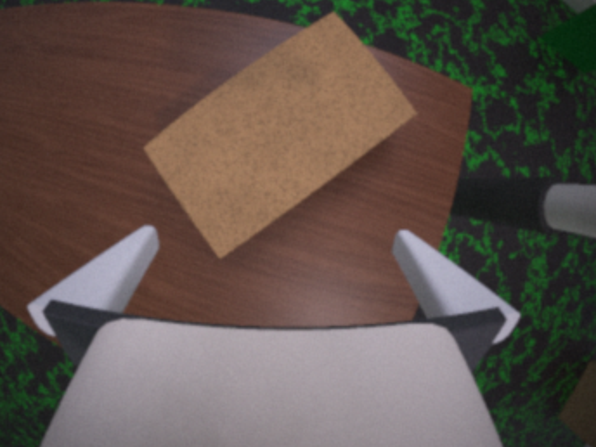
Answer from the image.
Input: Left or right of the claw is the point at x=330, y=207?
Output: It's right for the point at x=330, y=207.
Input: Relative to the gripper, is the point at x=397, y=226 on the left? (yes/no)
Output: No
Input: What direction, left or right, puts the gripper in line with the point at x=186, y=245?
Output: Left for the point at x=186, y=245.
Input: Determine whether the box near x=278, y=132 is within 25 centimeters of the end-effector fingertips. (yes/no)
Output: Yes
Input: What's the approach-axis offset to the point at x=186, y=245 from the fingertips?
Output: It's 21 centimeters.
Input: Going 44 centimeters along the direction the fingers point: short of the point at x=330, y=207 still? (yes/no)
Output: No
